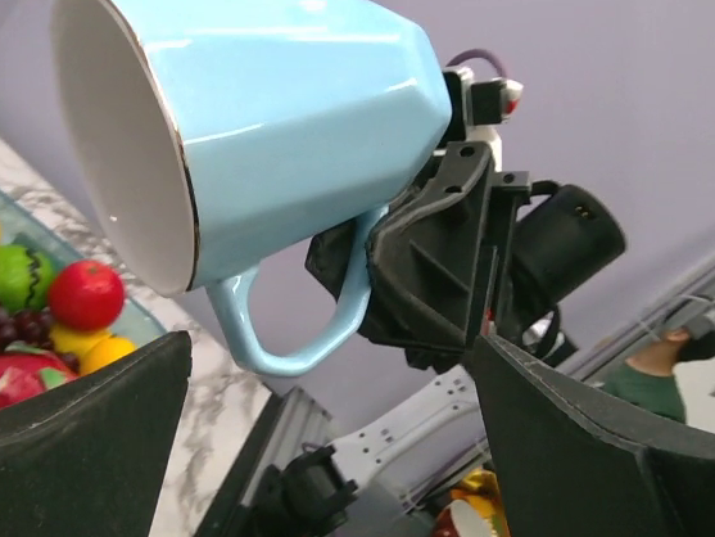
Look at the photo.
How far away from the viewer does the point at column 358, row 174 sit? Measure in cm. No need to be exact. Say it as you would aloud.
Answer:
Seventeen centimetres
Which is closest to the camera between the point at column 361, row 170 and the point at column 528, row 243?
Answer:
The point at column 361, row 170
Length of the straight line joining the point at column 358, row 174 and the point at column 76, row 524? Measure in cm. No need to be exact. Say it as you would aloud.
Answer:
Twelve centimetres
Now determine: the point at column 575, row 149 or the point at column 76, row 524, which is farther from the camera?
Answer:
The point at column 575, row 149
